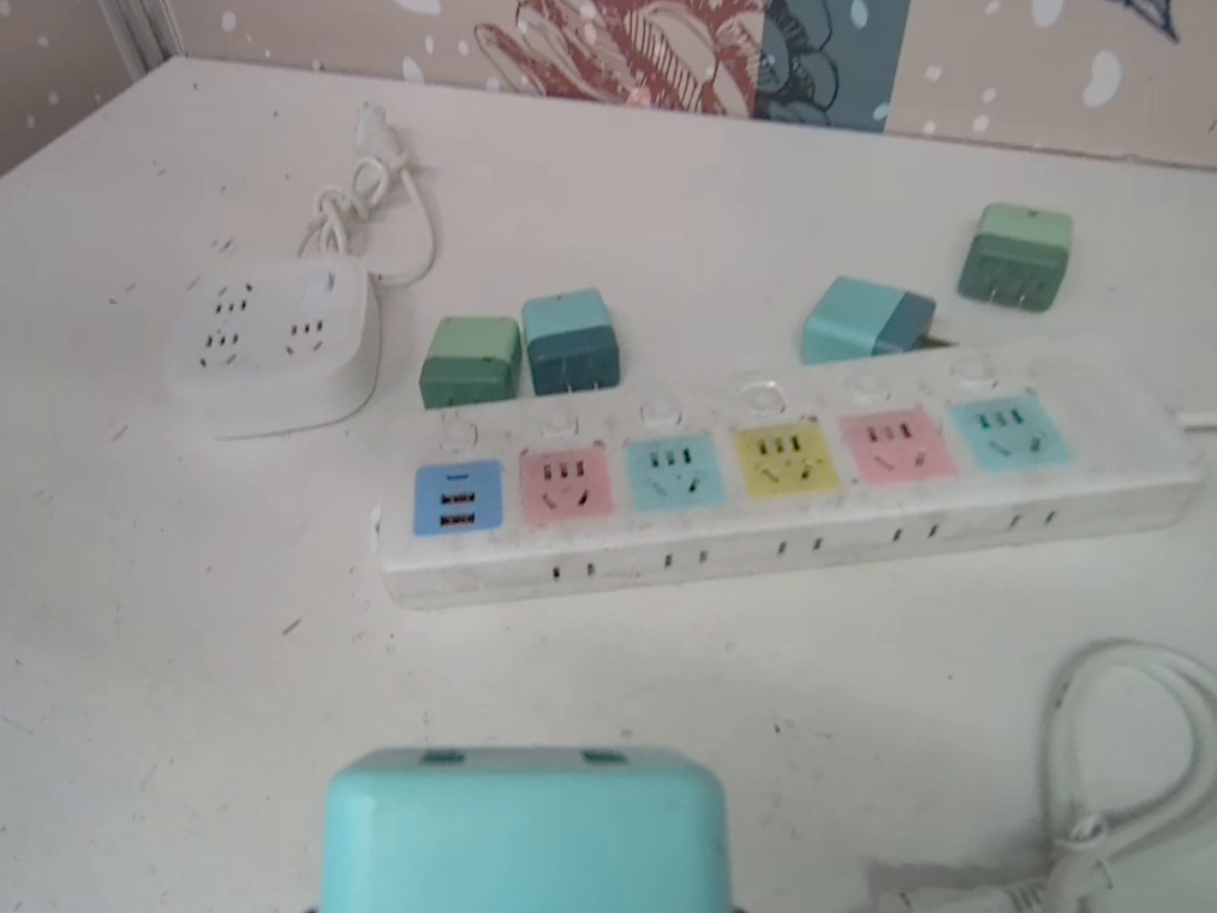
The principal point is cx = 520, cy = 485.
Input: Output the position of the power strip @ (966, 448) relative to the camera: x, y, z in m, axes x right, y down, z forward.
Output: (0.164, -0.014, 0.302)
